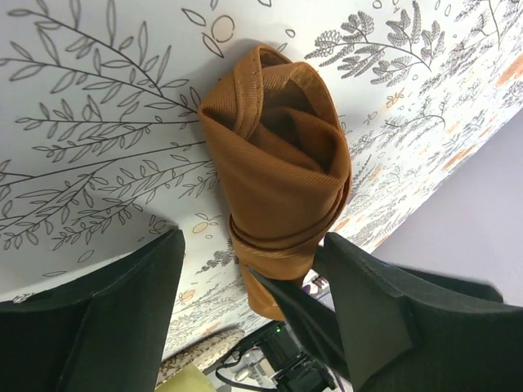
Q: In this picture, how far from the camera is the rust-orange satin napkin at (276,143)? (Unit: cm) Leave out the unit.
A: 11.2
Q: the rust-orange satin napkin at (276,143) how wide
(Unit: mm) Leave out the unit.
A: 48
